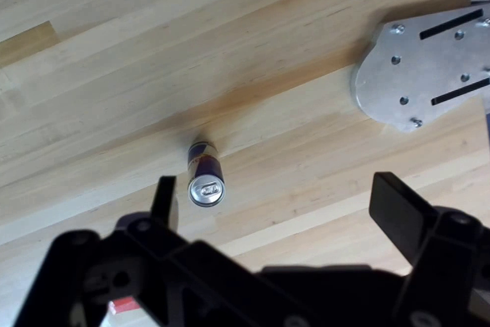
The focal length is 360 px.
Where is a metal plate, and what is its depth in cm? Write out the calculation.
Position in the image: (399, 82)
Edge pixels: (429, 15), (450, 110)
Span in the image = sqrt((450 - 429)^2 + (110 - 15)^2) = 97 px
Physical span ≈ 15.5 cm
Distance from the camera = focal length * physical span / span in the image = 360 * 15.5 / 97 = 57.5 cm
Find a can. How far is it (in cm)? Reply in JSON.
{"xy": [205, 189], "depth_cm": 48.7}
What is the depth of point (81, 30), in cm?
53.4
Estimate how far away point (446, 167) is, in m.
0.64
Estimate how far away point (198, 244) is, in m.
0.10
